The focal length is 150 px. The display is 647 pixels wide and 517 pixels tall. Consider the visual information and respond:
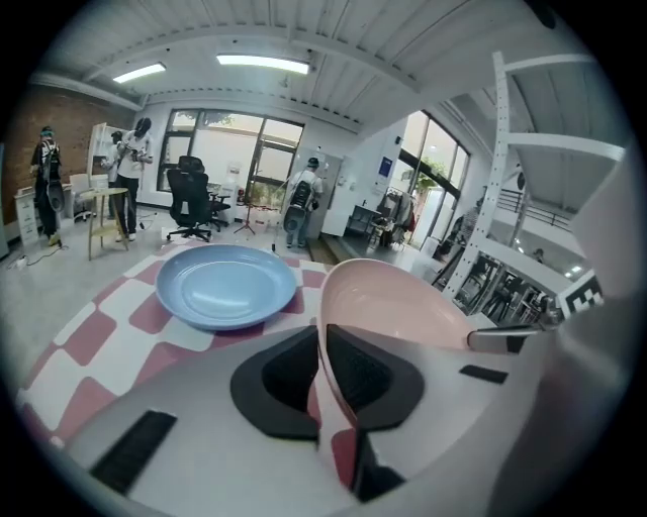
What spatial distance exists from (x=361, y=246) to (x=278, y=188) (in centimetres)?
232.1

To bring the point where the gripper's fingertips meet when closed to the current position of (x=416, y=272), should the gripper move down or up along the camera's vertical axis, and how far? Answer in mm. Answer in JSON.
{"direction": "down", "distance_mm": 304}

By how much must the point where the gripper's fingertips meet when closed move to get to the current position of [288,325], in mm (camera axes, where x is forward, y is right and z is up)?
(114, -60, -62)

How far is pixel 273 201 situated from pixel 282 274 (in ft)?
11.59

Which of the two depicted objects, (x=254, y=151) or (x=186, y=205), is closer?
(x=186, y=205)

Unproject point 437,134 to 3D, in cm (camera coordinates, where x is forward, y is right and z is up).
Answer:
(353.8, 383.9, 393.2)

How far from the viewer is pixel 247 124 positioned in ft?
8.60

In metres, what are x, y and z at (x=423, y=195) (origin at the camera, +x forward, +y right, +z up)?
(4.821, 3.752, 2.134)

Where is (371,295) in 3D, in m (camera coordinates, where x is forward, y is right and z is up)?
(0.168, 0.058, -0.049)

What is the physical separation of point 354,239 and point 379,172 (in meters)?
1.85

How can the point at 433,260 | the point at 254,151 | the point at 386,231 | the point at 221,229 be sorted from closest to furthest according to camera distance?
the point at 221,229 < the point at 254,151 < the point at 386,231 < the point at 433,260

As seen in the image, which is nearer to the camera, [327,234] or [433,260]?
[327,234]

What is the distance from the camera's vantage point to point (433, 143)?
3649mm

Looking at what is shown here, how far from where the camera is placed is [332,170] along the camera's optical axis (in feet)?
9.18

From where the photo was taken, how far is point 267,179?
323.0 cm

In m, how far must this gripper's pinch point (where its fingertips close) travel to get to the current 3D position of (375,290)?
0.09

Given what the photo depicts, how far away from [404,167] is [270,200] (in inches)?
156.44

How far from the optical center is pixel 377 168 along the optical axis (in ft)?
10.97

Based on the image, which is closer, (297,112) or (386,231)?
(297,112)

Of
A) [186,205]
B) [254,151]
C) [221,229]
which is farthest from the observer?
[254,151]

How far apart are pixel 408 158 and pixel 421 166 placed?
0.57 metres

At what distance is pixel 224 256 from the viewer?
0.32 m

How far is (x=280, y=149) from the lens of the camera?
9.947 feet

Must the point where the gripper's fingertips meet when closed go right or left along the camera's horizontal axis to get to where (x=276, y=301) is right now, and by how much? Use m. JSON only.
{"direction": "left", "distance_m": 0.085}

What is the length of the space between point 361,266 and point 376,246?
3.51 m

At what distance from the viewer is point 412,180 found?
3.96 metres

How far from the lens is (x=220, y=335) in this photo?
0.17 m
